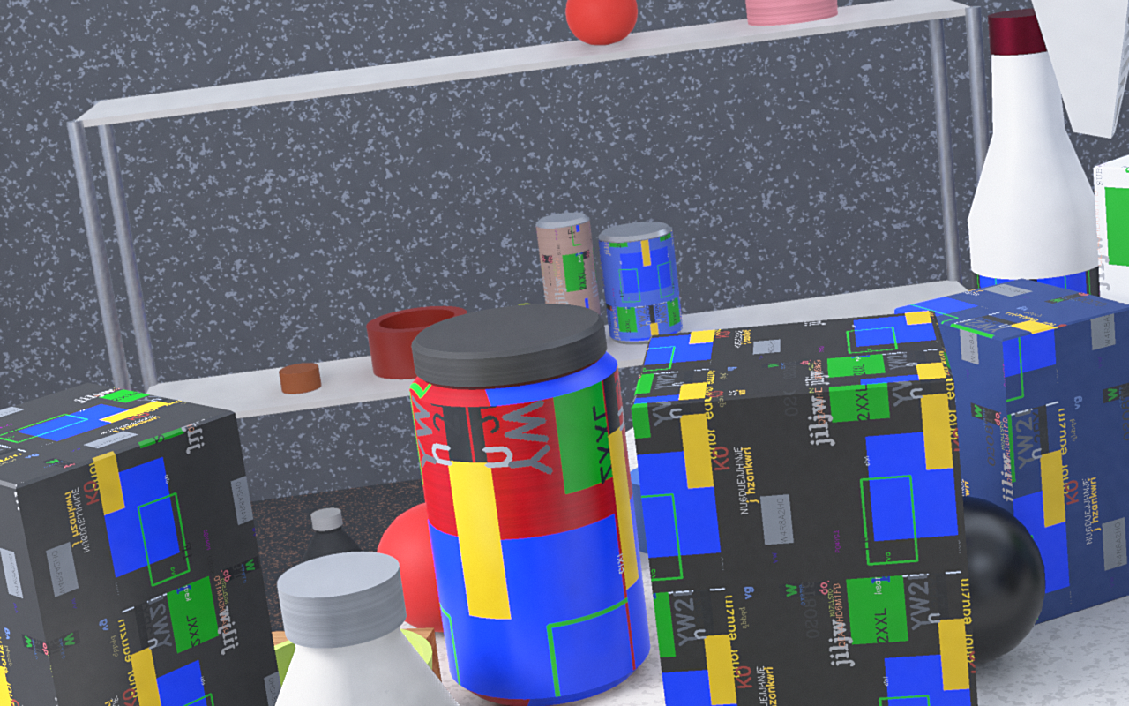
Question: Depth order question: does the box at x=1047, y=425 come after the spot at x=821, y=679 going away from the camera?
Answer: Yes.

Question: Depth order question: does the spot at x=343, y=150 come after the spot at x=1126, y=561 going away from the camera?
Answer: Yes.

Question: Depth order question: does the spot at x=832, y=221 come after the jar at x=529, y=503 going away from the camera?
Answer: Yes.

Question: Depth order question: does the spot at x=780, y=682 come after the spot at x=569, y=73 going away from the camera?
Answer: No.

Question: The spot at x=619, y=587 — depth in inches? Number only.
Answer: 31.8

Question: how far between the spot at x=569, y=73 and the jar at x=529, y=503
(Unit: inches) Number only.
Answer: 109.0

Question: Can you measure the box at x=1047, y=425 to the spot at x=780, y=682 in inches? Number only.
Answer: 14.2

Question: The spot at x=343, y=150 is how far from the spot at x=619, y=587 in inches? Number only.
Answer: 108.8

